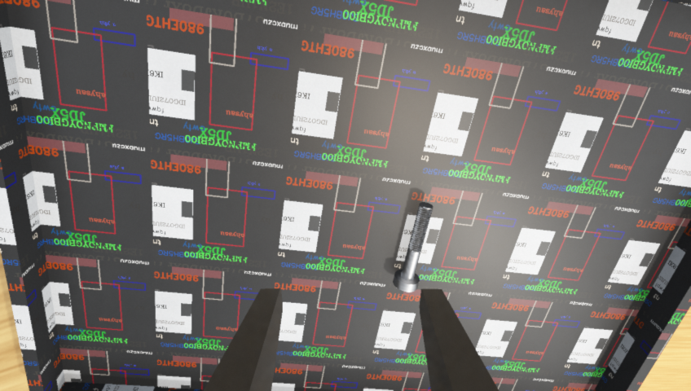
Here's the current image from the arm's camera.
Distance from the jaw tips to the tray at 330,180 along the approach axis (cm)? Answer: 8.4cm
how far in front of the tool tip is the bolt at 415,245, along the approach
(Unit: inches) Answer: 3.0in
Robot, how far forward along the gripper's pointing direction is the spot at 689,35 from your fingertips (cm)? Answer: 9.7cm
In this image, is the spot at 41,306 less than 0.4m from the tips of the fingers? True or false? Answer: true
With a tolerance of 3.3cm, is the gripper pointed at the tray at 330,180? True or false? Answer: true
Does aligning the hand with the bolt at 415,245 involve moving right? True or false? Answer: true
